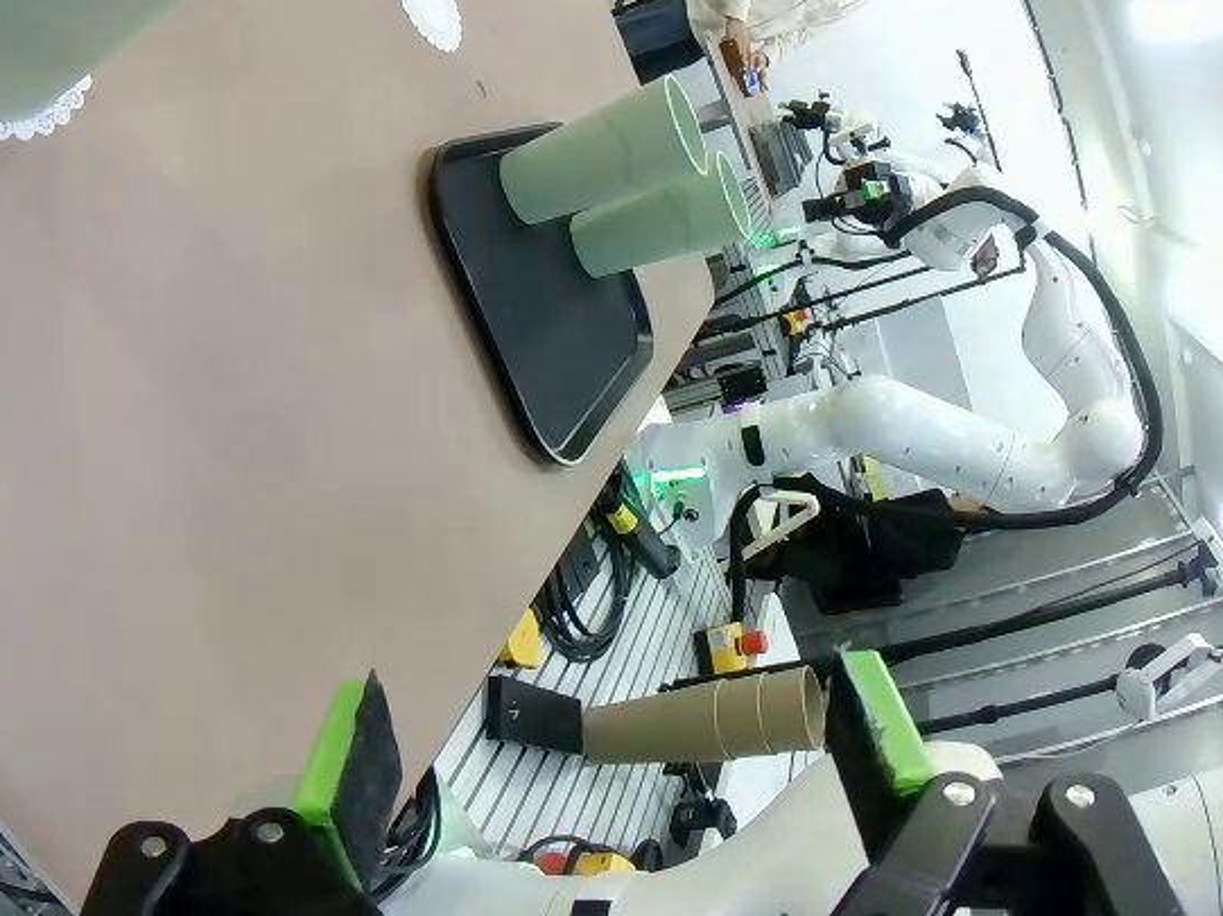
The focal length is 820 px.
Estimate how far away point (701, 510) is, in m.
1.176
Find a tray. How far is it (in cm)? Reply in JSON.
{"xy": [566, 335], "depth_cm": 70.3}
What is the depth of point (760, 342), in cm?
282.9
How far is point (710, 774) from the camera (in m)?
1.025
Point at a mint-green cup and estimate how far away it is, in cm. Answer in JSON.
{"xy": [640, 143], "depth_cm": 60.3}
